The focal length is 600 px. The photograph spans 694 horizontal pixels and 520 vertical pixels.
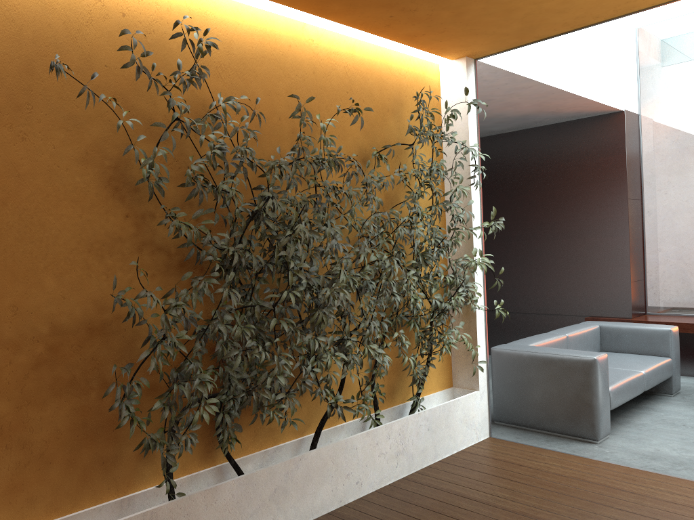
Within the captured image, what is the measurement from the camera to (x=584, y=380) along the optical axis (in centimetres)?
455

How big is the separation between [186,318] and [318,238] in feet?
2.88

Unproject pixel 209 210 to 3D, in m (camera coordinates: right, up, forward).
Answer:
(-0.71, 0.25, 3.10)

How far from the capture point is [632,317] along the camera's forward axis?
22.9ft

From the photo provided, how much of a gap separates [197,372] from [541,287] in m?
5.90

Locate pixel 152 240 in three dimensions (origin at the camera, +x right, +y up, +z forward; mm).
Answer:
(-989, 101, 3049)

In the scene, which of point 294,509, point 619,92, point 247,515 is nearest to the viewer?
point 247,515

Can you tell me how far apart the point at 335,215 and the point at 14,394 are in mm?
2123

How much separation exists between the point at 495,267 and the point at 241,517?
19.0 feet

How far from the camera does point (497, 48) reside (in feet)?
14.7

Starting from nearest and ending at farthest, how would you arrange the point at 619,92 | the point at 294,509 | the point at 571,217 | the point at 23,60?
the point at 23,60 < the point at 294,509 < the point at 619,92 < the point at 571,217

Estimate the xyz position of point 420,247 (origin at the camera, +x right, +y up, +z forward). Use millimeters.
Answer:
(524, 89, 4283)

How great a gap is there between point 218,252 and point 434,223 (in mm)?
1736

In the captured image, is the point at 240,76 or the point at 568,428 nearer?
the point at 240,76

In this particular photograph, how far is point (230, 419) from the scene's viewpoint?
3.22 meters

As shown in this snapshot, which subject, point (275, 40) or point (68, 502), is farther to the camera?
point (275, 40)

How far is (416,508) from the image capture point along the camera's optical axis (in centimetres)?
353

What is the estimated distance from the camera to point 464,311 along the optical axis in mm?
4752

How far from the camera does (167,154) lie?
3.12 meters

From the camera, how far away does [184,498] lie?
2.87 metres

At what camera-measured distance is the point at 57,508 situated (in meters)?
2.70

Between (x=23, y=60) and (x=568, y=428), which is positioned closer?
(x=23, y=60)

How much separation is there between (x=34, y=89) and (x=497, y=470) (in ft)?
11.6
